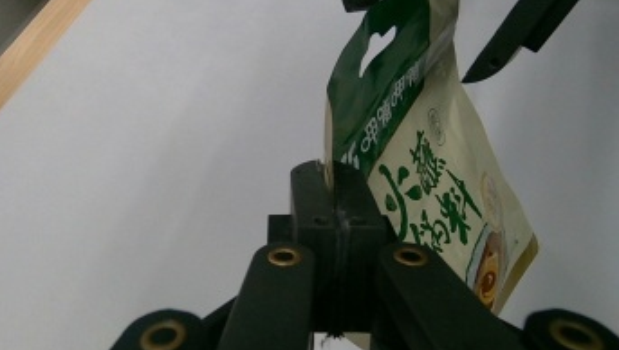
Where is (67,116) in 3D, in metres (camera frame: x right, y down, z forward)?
(-0.209, -0.051, 0.322)

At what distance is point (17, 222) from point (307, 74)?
0.25 m

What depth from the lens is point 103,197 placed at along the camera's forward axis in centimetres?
28.0

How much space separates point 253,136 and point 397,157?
169mm

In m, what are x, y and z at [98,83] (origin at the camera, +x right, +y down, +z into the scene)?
(-0.189, -0.082, 0.336)

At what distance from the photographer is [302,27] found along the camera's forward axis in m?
0.33

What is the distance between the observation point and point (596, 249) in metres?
0.23

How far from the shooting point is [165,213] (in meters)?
0.27

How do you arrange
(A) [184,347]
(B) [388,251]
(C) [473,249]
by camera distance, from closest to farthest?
(A) [184,347] → (B) [388,251] → (C) [473,249]

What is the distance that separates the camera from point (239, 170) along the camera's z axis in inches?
10.90

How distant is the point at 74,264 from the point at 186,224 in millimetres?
83

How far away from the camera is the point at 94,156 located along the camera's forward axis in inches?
11.78

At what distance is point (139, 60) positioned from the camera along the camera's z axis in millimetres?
342

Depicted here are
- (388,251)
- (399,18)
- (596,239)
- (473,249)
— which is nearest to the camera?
(388,251)

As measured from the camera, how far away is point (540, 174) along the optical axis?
25.0 cm

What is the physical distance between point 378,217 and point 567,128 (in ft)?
0.77

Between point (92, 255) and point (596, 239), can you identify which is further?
point (92, 255)

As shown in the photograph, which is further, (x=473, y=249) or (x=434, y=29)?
(x=473, y=249)

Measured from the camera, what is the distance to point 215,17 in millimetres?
355

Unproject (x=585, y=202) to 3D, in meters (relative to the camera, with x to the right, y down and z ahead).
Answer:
(0.160, 0.016, 0.238)

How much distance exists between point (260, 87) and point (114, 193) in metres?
0.14

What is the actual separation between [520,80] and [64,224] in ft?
1.12
